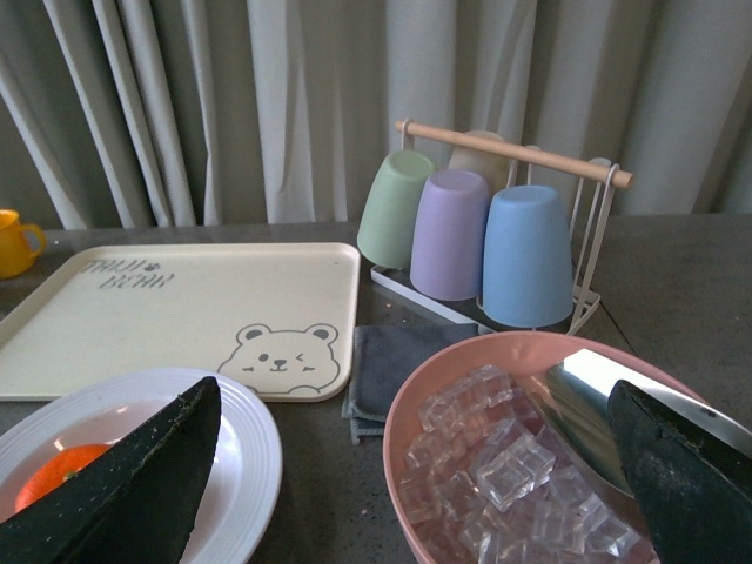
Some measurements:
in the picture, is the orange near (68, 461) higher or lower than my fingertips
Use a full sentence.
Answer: The orange near (68, 461) is lower in the picture.
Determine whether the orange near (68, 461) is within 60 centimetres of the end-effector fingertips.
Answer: Yes
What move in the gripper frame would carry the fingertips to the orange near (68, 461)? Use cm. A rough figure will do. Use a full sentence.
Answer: In the gripper frame, the offset from the fingertips to the orange near (68, 461) is 19 centimetres left, 16 centimetres down and 11 centimetres forward.
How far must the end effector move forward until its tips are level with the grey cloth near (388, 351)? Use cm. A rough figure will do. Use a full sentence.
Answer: The forward offset of the grey cloth near (388, 351) from the gripper's fingertips along the approach axis is 27 centimetres.
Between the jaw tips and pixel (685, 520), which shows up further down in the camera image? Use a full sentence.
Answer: Pixel (685, 520) is further down in the camera image.
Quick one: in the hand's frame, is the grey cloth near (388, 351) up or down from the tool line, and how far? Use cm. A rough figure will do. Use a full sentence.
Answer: The up/down offset of the grey cloth near (388, 351) from the tool axis, in the gripper's own frame, is 20 centimetres down.
